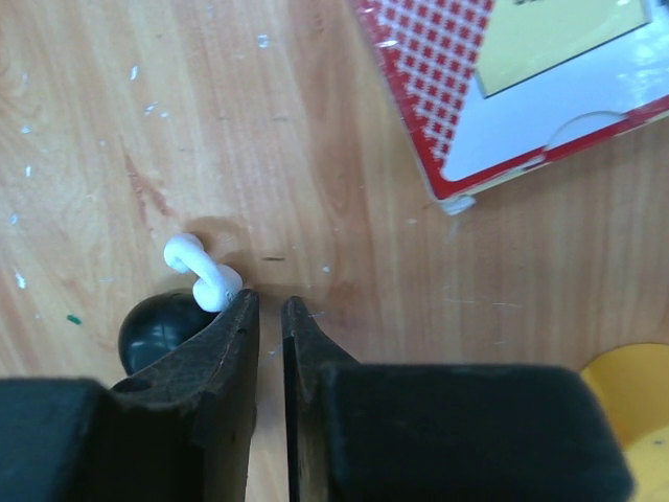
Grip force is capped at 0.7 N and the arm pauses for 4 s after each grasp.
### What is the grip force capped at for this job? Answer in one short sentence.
The grip force is capped at 0.7 N.

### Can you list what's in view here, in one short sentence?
I can see a patterned box, a rounded black object, a small white piece with knobbed ends, a yellow round object and dark gripper fingers over a wooden surface.

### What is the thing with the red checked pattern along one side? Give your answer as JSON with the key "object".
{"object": "cardboard box"}

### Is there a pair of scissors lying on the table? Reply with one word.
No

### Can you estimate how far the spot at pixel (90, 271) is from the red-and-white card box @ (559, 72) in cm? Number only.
15.3

